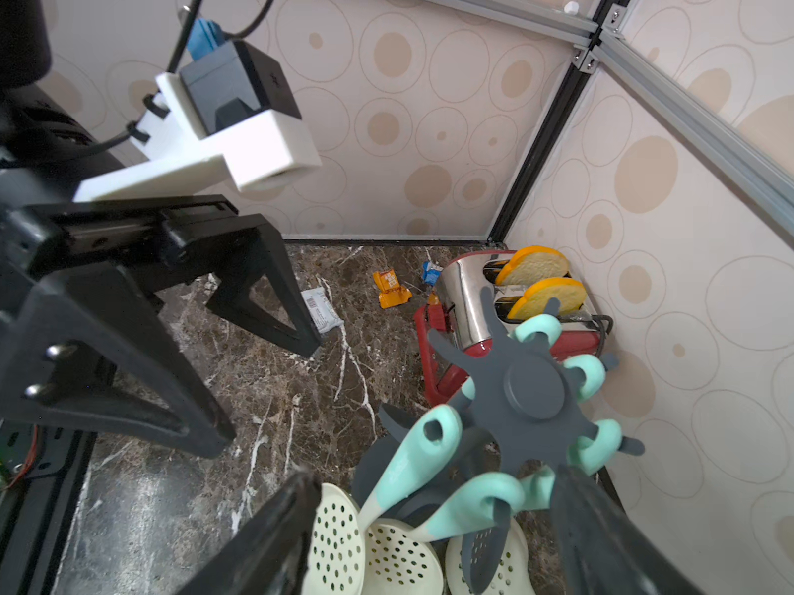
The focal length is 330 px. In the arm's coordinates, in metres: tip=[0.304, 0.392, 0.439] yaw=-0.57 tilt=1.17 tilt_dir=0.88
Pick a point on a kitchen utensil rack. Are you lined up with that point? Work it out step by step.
Kitchen utensil rack: at (534, 394)
Where the gripper would land, going straight down: (350, 556)
Offset right in the image ≈ 0.050 m
Offset up in the image ≈ 0.040 m
Image right, in the arm's axes = (cos(yaw), sin(yaw)) = (cos(-0.57), sin(-0.57)) = (0.842, -0.540)
Image up, in the arm's axes = (-sin(yaw), cos(yaw)) = (0.540, 0.842)
Move = offset right × image right + offset up × image up = 0.050 × (0.842, -0.540) + 0.040 × (0.540, 0.842) = (0.064, 0.007) m
Goal = tip + move = (0.304, 0.392) + (0.064, 0.007) = (0.368, 0.399) m
Distance to move = √(0.064² + 0.007²) = 0.064 m
Lined up (within 0.02 m)? 0.064 ≥ 0.02, so no
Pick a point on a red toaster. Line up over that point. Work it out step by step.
Red toaster: at (462, 304)
Where the gripper would land, going straight down: (350, 556)
Offset right in the image ≈ 0.105 m
Offset up in the image ≈ 0.269 m
Image right, in the arm's axes = (cos(yaw), sin(yaw)) = (cos(-0.57), sin(-0.57)) = (0.842, -0.540)
Image up, in the arm's axes = (-sin(yaw), cos(yaw)) = (0.540, 0.842)
Move = offset right × image right + offset up × image up = 0.105 × (0.842, -0.540) + 0.269 × (0.540, 0.842) = (0.234, 0.170) m
Goal = tip + move = (0.304, 0.392) + (0.234, 0.170) = (0.538, 0.562) m
Distance to move = √(0.234² + 0.170²) = 0.289 m
Lined up before the move (within 0.02 m)? 0.289 ≥ 0.02, so no
